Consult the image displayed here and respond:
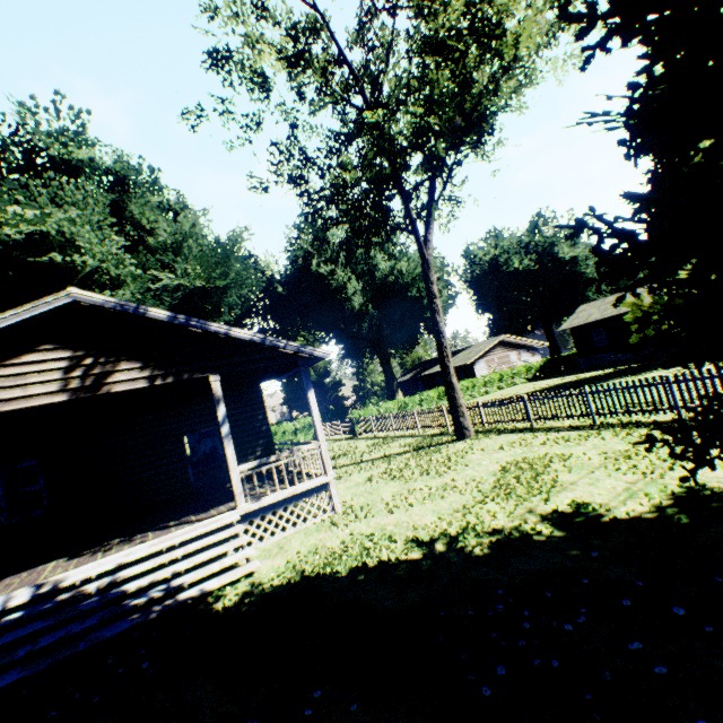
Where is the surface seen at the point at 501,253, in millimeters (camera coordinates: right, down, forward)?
(19936, -15416, 51656)

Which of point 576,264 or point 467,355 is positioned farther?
point 576,264

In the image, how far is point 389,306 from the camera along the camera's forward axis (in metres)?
43.7

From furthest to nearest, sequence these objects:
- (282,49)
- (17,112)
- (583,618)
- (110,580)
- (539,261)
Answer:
(539,261)
(17,112)
(282,49)
(110,580)
(583,618)

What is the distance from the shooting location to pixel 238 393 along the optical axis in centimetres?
1436

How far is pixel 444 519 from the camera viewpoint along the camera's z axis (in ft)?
25.8

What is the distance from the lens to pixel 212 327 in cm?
901

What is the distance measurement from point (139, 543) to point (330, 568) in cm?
476

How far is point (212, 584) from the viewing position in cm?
712

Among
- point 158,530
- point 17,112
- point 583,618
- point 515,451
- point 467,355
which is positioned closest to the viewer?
point 583,618

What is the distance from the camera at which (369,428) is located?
86.3 feet

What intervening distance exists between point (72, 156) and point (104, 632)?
31936mm

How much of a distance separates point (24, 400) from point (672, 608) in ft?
35.9

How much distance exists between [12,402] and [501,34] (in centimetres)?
2100

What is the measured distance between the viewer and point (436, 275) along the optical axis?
1538 inches

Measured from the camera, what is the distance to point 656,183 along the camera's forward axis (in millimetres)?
3377

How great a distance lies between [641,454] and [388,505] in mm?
6370

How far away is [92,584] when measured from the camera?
7.05 metres

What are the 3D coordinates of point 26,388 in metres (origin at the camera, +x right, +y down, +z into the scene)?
(-6.87, 0.54, 7.41)

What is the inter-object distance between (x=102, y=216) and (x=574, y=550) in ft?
105

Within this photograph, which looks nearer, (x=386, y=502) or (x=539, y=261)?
(x=386, y=502)

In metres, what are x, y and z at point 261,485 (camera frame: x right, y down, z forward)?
(-3.30, 4.08, 11.92)

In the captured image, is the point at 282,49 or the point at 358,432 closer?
the point at 282,49
